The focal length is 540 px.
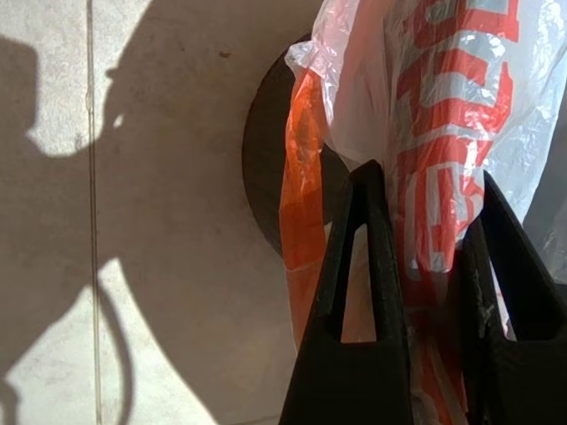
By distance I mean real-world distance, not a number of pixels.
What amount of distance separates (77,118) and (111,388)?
16.3 cm

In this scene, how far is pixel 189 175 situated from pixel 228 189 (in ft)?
0.083

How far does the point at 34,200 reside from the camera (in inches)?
12.96

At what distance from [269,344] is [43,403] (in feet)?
0.446

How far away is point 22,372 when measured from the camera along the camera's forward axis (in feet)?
1.112

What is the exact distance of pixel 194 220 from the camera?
355mm

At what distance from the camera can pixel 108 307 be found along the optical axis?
1.138ft

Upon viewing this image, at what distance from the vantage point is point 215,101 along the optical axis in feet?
1.155

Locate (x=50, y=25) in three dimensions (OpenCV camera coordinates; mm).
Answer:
(-127, -104, 323)

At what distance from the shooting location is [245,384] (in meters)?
0.379

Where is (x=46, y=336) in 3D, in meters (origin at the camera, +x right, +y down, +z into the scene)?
(-0.134, 0.071, 0.340)

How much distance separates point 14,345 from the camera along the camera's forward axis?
1.103ft

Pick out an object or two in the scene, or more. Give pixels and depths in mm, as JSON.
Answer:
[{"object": "bin", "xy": [258, 154], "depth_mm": 355}]

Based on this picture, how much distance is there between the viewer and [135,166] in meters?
0.342

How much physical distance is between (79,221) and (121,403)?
0.116 meters
